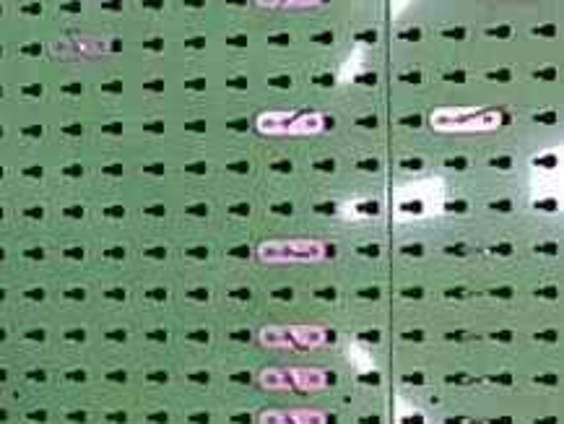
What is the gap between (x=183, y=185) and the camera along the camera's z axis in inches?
26.34

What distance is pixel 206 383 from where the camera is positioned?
2.180 feet

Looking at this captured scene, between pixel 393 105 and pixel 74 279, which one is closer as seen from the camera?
pixel 74 279

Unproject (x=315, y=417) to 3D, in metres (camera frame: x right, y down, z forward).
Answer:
(0.038, 0.246, 0.680)

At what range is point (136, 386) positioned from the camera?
2.151 feet

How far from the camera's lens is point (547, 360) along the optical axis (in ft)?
2.332

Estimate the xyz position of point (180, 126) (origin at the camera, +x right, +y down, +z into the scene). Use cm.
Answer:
(-12.4, -10.4, 67.1)

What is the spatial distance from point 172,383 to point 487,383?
36.8 centimetres

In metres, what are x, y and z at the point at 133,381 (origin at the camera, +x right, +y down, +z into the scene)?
(-0.180, 0.206, 0.655)

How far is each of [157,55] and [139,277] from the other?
269mm

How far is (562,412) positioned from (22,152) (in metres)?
0.710

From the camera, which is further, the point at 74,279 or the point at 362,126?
the point at 362,126

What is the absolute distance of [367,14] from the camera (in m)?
0.698

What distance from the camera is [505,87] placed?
0.713 metres

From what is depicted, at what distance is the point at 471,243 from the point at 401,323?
0.406 ft

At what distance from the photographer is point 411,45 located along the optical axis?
0.702 metres

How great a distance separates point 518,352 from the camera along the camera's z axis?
0.708m

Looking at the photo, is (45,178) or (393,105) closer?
(45,178)

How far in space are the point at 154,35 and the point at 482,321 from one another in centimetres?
51.4

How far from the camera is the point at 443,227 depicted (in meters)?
0.701

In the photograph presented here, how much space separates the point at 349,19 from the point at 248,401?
47.0cm
